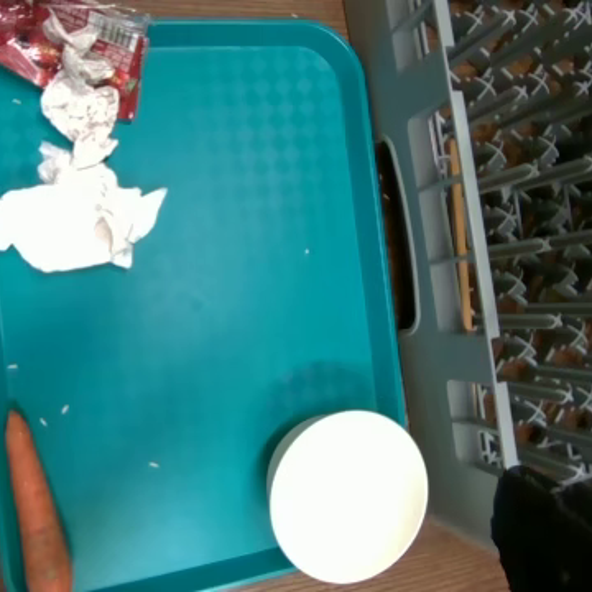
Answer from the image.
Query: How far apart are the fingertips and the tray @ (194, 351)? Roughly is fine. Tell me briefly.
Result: About 0.30 m.
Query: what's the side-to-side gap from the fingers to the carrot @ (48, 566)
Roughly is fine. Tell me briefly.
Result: 0.12 m left to line up with the carrot @ (48, 566).
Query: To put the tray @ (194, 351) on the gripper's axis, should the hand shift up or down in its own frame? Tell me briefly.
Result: You'd move down.
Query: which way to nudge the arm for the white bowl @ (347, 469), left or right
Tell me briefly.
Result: Easy: right.
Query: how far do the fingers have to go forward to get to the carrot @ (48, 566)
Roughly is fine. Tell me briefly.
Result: 0.16 m more.
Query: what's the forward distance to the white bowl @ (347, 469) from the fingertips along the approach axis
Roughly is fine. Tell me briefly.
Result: Looks like 0.21 m.
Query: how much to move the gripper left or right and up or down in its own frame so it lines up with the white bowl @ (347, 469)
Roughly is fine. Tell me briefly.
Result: It's 0.07 m right and 0.20 m down.
